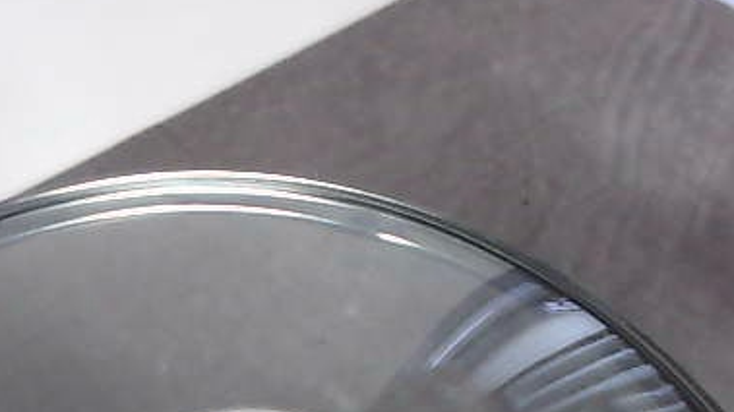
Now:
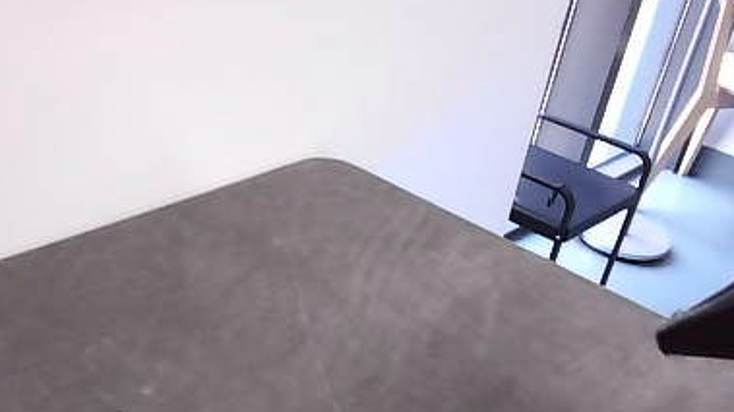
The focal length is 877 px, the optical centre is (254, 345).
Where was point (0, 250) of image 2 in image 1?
[165, 109]
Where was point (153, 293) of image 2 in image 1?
[349, 161]
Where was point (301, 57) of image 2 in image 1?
out of view
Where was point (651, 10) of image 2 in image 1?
out of view
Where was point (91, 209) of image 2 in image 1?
[266, 43]
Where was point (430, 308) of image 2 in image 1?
[710, 165]
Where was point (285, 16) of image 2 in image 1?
out of view
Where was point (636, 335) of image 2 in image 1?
out of view
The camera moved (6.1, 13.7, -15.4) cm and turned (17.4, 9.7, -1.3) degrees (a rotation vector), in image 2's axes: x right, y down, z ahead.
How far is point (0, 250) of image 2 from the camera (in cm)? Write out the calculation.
Match in image 1: (165, 109)
Lens distortion: small
With the camera's turn undone = (165, 109) rotated by (-17.4, -9.7, 1.3) degrees = (18, 375)
Parallax in y = 375 - 250 = 125 px
Pixels from centre = 375 - 345 = 30 px
Depth = (focal length * move down - pixels from centre * move ahead) / parallax = (877 * 13.7 - 30 * (-15.4)) / 125 = (12014.9 - (-462)) / 125 = 12476.9 / 125 = 99.8 cm
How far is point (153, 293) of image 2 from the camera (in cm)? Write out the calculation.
Match in image 1: (349, 161)
Lens distortion: small
With the camera's turn undone = (349, 161) rotated by (-17.4, -9.7, 1.3) degrees = (200, 432)
Parallax in y = 432 - 293 = 139 px
Pixels from centre = 432 - 345 = 87 px
Depth = (focal length * move down - pixels from centre * move ahead) / parallax = (877 * 13.7 - 87 * (-15.4)) / 139 = (12014.9 - (-1339.8)) / 139 = 13354.7 / 139 = 96.1 cm
